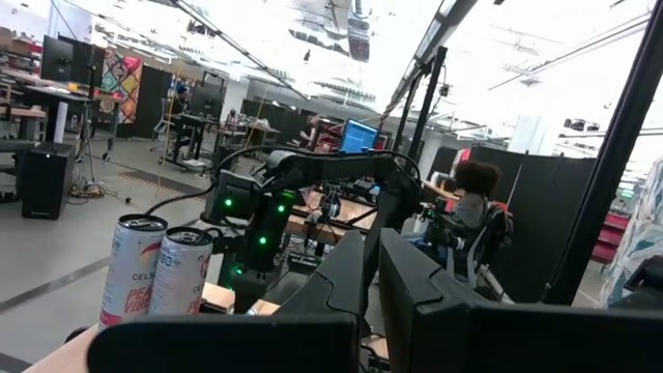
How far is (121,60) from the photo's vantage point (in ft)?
16.26

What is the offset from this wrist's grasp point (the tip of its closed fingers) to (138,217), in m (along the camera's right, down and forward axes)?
(-0.251, 0.015, 0.302)

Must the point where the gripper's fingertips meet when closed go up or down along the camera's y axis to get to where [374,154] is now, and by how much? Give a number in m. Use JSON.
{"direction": "up", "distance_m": 0.083}

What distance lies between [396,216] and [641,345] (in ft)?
2.07

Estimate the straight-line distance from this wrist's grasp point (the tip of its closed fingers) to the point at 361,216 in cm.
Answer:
174.3

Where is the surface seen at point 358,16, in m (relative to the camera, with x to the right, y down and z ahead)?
(0.318, -2.168, 4.184)

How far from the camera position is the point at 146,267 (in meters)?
0.39

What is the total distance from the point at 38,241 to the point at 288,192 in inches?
113.33

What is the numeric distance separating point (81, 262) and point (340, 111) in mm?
3989

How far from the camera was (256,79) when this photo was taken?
17.623 feet

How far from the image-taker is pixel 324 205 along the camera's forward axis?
5.397 feet

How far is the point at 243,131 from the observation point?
5516 mm

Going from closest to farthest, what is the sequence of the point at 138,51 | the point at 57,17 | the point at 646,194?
1. the point at 646,194
2. the point at 57,17
3. the point at 138,51

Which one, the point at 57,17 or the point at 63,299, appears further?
the point at 57,17

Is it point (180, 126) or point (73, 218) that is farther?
point (180, 126)

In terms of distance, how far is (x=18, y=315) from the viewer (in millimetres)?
1740

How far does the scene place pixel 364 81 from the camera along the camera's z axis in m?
5.18

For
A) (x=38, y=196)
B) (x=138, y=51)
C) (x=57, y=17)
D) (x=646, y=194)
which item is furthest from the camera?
(x=138, y=51)

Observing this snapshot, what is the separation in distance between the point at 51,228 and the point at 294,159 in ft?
10.34

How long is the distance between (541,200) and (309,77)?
11.822 ft

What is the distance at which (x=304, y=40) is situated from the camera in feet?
16.69

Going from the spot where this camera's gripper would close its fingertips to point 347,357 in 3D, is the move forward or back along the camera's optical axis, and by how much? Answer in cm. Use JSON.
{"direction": "back", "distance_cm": 7.3}

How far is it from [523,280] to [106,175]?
510.3 centimetres

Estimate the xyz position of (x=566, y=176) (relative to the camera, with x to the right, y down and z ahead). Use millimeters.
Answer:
(2357, -128, 3371)

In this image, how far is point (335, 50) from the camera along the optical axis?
5.05 m

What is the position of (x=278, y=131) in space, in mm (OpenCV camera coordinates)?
(-909, -955, 5517)

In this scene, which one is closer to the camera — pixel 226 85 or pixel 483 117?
pixel 483 117
